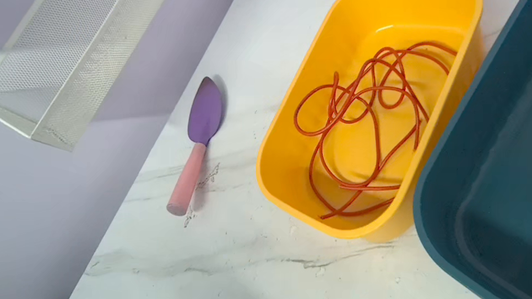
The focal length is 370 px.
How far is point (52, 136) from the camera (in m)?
0.429
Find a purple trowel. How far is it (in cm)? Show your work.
Location: (207, 108)
Opposite edges: (181, 215), (214, 82)
Span in the image = √((214 − 181)² + (215 − 82)²) = 137 px
True span ≈ 19.9 cm
Depth = focal length × true span ÷ span in the image = 370 × 19.9 ÷ 137 = 53.7 cm
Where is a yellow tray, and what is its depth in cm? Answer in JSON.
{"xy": [398, 10], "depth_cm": 40.3}
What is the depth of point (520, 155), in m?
0.294
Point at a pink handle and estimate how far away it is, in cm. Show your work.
Location: (189, 177)
Opposite edges: (174, 215), (201, 143)
Span in the image = √((201 − 174)² + (215 − 143)²) = 77 px
True span ≈ 10.2 cm
Depth = focal length × true span ÷ span in the image = 370 × 10.2 ÷ 77 = 49.0 cm
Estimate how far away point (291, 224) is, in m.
0.395
